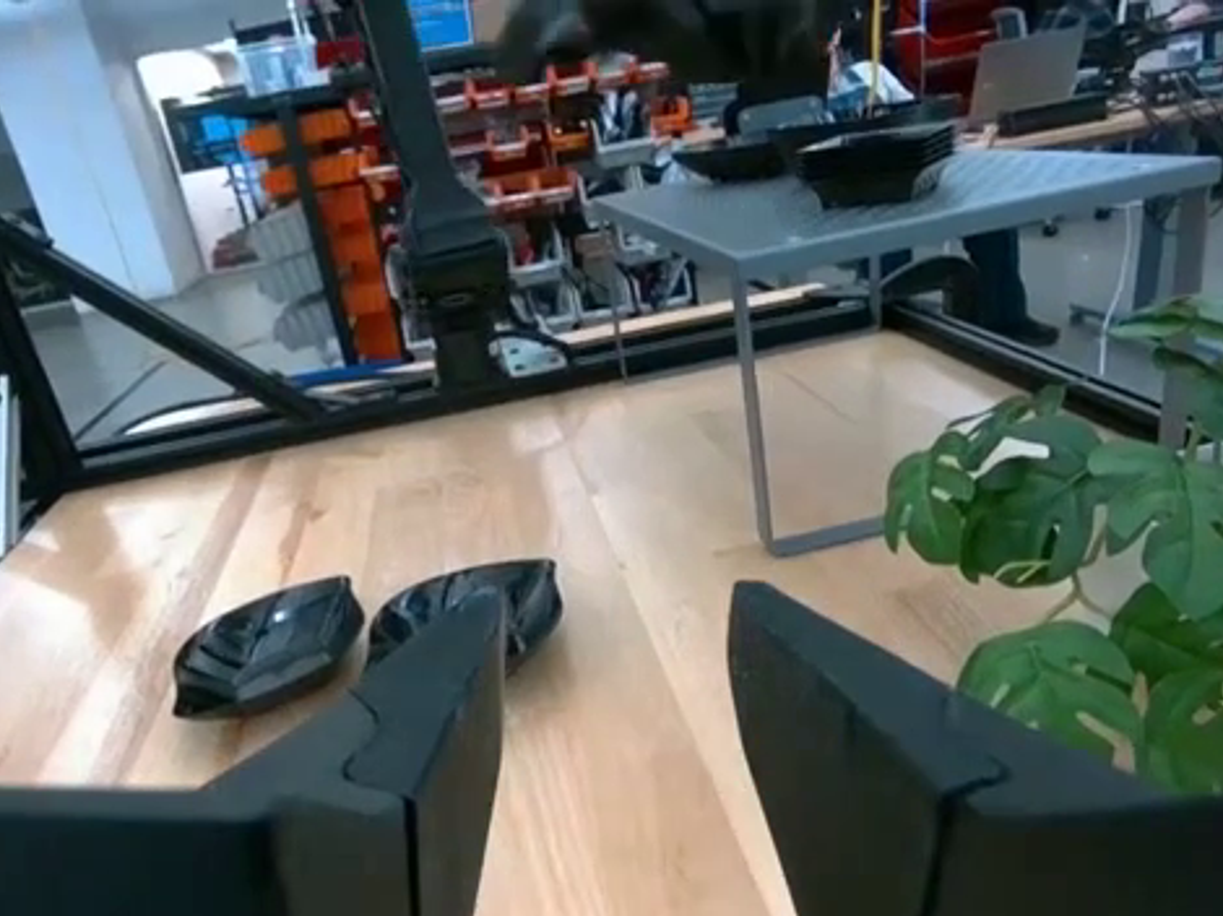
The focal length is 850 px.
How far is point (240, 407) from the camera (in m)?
0.75
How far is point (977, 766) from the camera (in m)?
0.06
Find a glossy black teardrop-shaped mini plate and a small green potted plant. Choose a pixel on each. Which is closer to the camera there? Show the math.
Glossy black teardrop-shaped mini plate: at (261, 654), depth ≈ 38.1 cm
Small green potted plant: at (1193, 542), depth ≈ 22.8 cm
Compare the depths: 22.8 < 38.1
Closer: small green potted plant
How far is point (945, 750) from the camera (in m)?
0.06
